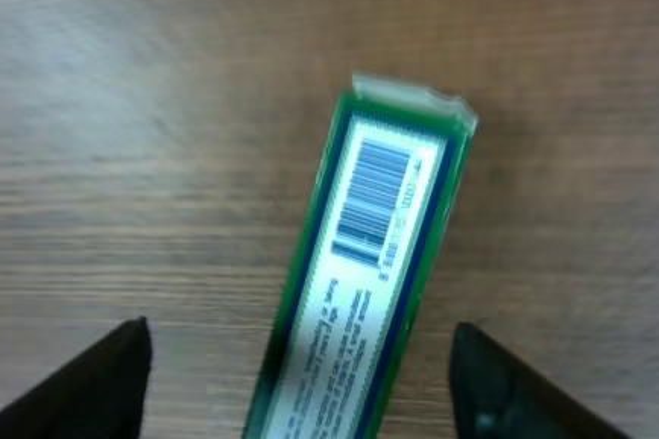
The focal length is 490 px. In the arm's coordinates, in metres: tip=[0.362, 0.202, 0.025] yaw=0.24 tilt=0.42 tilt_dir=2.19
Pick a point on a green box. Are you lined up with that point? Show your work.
Green box: at (403, 128)
Where the gripper would land: (300, 339)
Offset right in the picture: about 0.019 m
Offset up in the picture: about 0.042 m
Picture right, in the arm's axes = (cos(yaw), sin(yaw)) = (cos(0.24), sin(0.24)) = (0.971, 0.238)
Picture up, in the arm's axes = (-sin(yaw), cos(yaw)) = (-0.238, 0.971)
Move = offset right * picture right + offset up * picture up = 0.019 * (0.971, 0.238) + 0.042 * (-0.238, 0.971) = (0.008, 0.045) m
Target = tip + move = (0.362, 0.202) + (0.008, 0.045) = (0.370, 0.247) m
Distance to move = sqrt(0.008^2 + 0.045^2) = 0.046 m
Lined up (within 0.02 m)? 0.046 >= 0.02, so no
